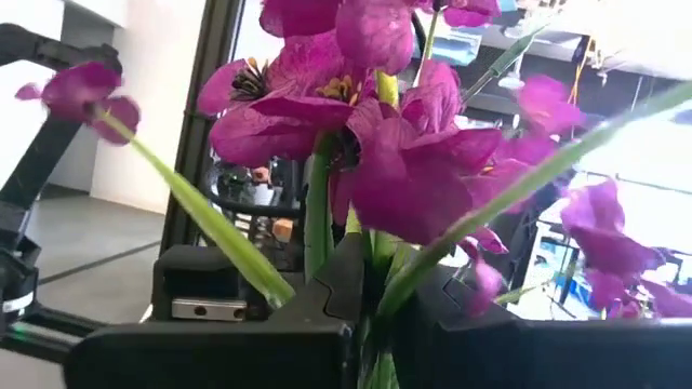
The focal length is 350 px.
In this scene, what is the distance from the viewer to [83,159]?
13.398 ft

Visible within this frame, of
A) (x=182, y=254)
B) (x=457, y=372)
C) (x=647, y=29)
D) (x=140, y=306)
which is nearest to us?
(x=457, y=372)

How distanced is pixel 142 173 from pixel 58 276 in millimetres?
1996

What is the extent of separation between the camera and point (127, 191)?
4.078 meters

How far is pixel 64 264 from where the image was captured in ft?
8.063

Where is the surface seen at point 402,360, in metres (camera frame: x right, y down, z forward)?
(0.013, 0.038, 0.079)

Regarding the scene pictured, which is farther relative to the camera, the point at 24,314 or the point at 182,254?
the point at 24,314

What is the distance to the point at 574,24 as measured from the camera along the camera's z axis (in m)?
3.163

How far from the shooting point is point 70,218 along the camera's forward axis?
338.1cm

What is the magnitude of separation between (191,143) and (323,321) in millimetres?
391

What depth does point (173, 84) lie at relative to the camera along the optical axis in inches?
152.03

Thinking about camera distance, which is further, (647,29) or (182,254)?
(647,29)

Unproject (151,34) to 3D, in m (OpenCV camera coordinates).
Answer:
(-2.113, -1.732, 3.849)

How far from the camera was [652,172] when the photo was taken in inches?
139.79

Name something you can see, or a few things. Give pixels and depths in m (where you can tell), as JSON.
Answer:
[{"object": "purple blossoms", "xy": [377, 129]}, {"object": "stems", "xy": [400, 290], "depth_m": 0.076}]

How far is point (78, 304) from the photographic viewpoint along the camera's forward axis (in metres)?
2.013

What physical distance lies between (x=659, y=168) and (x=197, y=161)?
4.607 m

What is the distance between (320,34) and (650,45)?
4.293 metres
